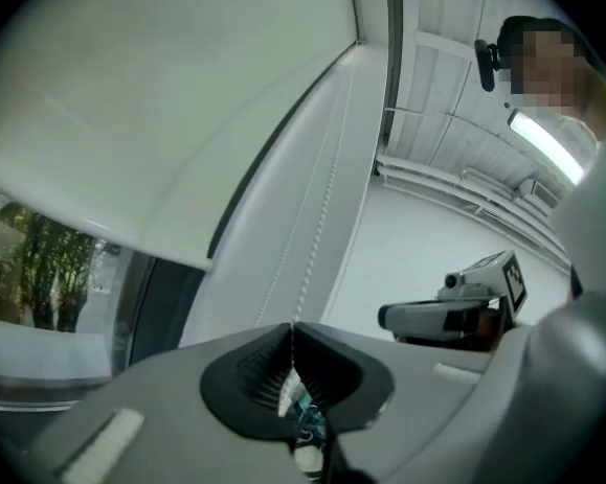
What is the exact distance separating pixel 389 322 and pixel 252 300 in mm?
198

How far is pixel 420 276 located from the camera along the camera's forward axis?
1.52m

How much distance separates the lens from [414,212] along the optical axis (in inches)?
68.71

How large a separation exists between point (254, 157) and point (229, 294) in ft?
0.94

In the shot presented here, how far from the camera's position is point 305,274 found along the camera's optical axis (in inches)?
9.08

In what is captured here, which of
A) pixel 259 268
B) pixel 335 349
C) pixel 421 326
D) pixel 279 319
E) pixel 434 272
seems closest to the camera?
pixel 335 349

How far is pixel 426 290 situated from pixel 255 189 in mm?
1953

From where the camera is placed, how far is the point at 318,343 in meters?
0.08

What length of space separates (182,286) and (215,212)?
0.15m

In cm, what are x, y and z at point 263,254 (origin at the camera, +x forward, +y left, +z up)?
(25.9, 6.7, -2.1)

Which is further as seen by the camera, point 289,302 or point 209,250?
point 209,250

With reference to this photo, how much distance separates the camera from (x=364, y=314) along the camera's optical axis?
152.3 centimetres

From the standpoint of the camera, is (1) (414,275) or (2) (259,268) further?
(1) (414,275)

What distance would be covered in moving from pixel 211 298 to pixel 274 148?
13.73 inches

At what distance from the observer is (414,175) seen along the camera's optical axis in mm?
1556

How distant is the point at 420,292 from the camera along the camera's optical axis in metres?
1.47

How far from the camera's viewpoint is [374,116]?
312 millimetres

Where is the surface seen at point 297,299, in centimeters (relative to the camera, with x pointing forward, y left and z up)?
(22.1, 0.7, -8.4)

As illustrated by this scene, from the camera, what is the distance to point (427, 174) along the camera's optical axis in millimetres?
1420

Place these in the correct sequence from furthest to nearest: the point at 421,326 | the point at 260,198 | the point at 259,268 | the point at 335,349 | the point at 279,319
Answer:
the point at 260,198 → the point at 259,268 → the point at 279,319 → the point at 421,326 → the point at 335,349

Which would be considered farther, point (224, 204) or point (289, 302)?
point (224, 204)

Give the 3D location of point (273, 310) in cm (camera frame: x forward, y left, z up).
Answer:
(22.5, 4.4, -10.6)

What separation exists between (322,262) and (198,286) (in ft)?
0.79
